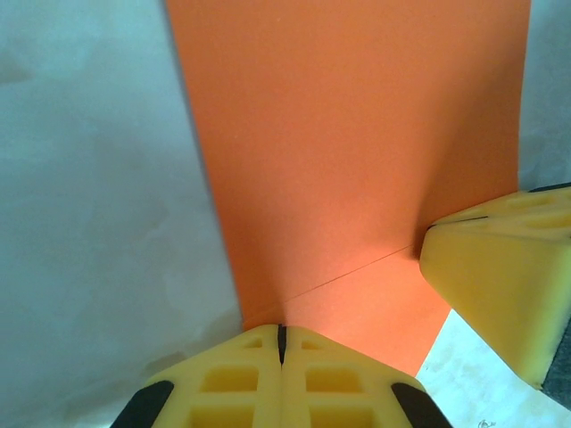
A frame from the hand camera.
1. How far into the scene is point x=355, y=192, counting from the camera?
91 mm
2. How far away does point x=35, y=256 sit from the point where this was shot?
68 mm
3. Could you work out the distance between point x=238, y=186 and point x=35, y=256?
43 mm
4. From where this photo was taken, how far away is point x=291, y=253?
89 mm
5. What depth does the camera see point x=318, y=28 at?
76 mm
